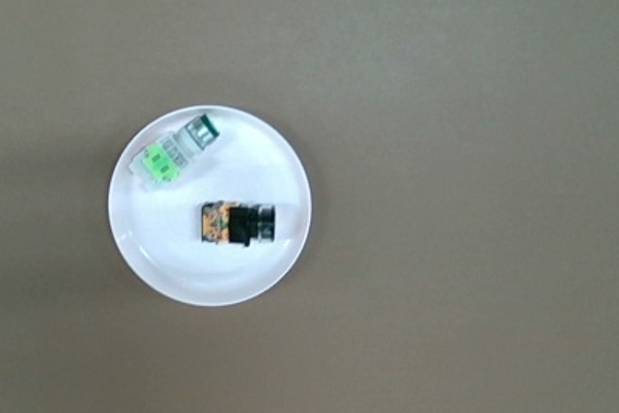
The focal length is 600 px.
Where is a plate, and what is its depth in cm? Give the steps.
Location: (252, 165)
Endpoints: (109, 205), (311, 205)
Size in pixels = 311 - 109 = 202 px
True size ~ 18.5 cm
Depth = focal length * true size / size in pixels = 600 * 18.5 / 202 = 55.0 cm
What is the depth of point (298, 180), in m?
0.549
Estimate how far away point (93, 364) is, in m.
0.604
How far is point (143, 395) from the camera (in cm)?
61.4
